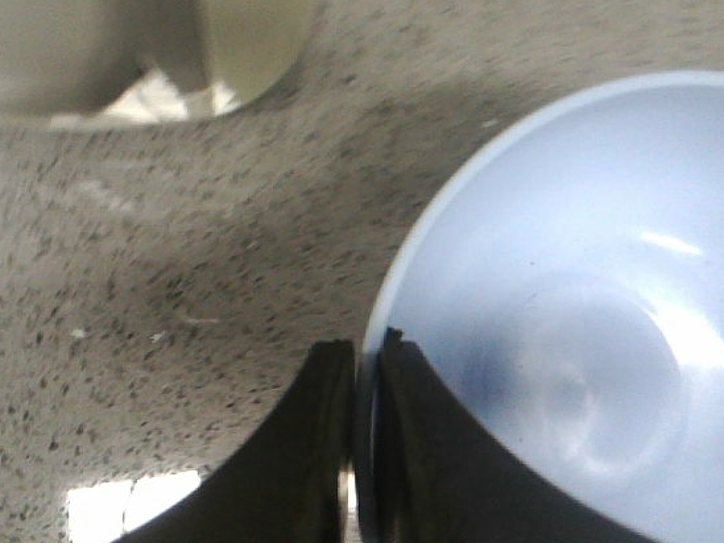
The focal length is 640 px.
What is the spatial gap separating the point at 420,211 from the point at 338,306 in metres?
0.044

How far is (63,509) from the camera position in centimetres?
20.8

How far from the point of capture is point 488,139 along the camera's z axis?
0.234 m

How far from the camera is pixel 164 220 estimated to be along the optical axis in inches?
8.50

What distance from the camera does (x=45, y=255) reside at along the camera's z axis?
0.210 meters

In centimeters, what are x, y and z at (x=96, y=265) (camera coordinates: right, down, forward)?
(-8.6, -0.2, 21.2)

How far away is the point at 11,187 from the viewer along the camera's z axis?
209 millimetres

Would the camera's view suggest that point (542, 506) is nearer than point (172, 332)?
Yes

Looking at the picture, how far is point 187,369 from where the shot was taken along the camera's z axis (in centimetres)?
21.5

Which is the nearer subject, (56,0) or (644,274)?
(644,274)

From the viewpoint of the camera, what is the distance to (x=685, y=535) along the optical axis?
166 mm

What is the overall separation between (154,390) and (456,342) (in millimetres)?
106

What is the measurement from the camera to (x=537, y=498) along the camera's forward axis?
0.236 ft

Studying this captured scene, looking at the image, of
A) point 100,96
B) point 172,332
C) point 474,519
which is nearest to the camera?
point 474,519

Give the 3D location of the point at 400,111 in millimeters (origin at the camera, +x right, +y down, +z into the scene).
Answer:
(14, -58, 229)

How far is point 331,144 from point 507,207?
9.2cm

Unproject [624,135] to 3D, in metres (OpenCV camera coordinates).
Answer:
(0.057, -0.030, 0.141)

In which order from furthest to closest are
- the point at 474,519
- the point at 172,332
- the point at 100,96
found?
1. the point at 172,332
2. the point at 100,96
3. the point at 474,519

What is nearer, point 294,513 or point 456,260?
point 294,513

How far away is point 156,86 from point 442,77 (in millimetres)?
101

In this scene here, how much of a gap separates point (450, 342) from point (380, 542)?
0.062 meters

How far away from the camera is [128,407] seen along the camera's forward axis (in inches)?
8.35
